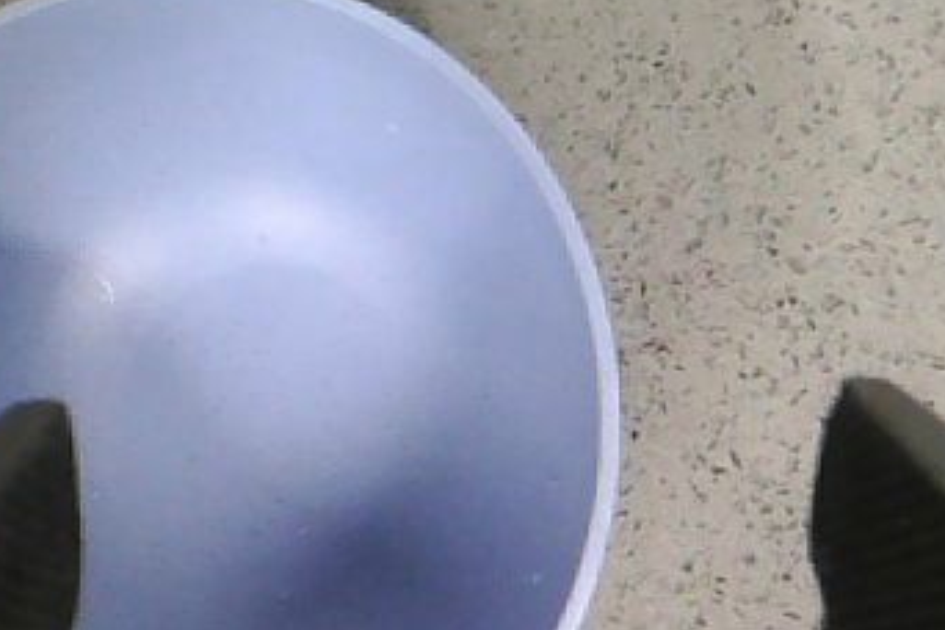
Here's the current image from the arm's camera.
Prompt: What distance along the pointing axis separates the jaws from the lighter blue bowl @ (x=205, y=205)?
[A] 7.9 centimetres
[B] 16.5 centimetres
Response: [B] 16.5 centimetres

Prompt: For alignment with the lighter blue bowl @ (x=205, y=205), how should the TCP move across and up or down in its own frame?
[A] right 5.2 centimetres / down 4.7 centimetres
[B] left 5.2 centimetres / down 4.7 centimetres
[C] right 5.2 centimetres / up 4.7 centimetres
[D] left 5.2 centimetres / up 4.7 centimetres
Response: [B] left 5.2 centimetres / down 4.7 centimetres

